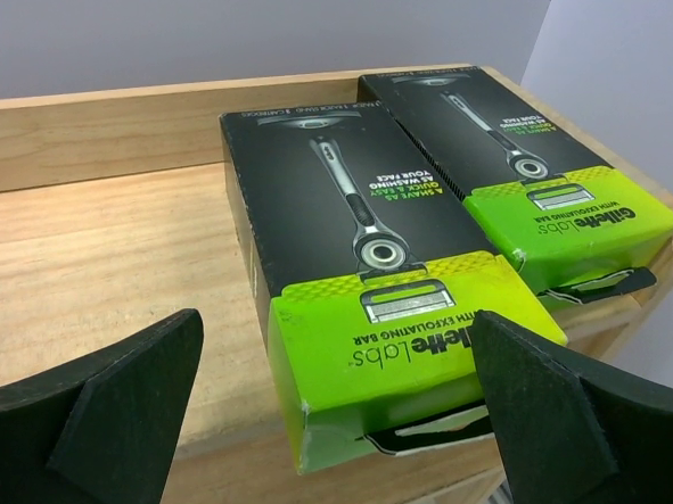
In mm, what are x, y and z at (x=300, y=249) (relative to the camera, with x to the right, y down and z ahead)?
(-14, -1, 179)

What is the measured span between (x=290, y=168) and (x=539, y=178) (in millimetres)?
127

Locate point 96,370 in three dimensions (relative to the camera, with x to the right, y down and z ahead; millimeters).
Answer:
(-49, 24, 91)

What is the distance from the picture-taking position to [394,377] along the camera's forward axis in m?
0.141

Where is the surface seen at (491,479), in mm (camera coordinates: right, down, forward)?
(150, 220, 428)

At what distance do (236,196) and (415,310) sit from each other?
4.61 inches

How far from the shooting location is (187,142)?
0.292 metres

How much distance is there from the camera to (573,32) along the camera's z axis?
1.241ft

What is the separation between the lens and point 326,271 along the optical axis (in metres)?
0.172

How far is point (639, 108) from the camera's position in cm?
34.1

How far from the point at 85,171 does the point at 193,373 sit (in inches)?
7.85

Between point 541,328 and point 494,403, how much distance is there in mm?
46

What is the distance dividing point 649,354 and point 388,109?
0.317 m

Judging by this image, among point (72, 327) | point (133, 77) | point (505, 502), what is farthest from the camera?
point (505, 502)

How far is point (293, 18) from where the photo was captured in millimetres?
326

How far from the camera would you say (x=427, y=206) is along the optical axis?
8.08 inches

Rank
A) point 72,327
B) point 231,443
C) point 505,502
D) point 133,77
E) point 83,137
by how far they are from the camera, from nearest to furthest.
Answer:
point 231,443, point 72,327, point 83,137, point 133,77, point 505,502

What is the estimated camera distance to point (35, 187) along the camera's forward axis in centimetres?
27.5

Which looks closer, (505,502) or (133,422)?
(133,422)

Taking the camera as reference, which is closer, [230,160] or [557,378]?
[557,378]

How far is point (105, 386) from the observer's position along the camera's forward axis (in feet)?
0.292

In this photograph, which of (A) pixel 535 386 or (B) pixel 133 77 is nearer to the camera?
(A) pixel 535 386

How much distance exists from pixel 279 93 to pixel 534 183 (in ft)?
0.551
